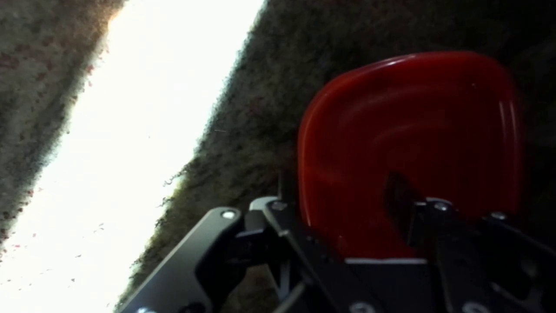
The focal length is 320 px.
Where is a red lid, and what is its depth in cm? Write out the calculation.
Position in the image: (414, 116)
Edge pixels: (299, 159), (520, 151)
Size in pixels = √((520 − 299)² + (159 − 151)²) = 221 px
Real size ≈ 14.7 cm
Distance from the camera = focal length × real size ÷ size in pixels = 320 × 14.7 ÷ 221 = 21.3 cm
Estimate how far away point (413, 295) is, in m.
0.083
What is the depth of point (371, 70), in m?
0.188
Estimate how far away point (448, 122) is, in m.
0.207
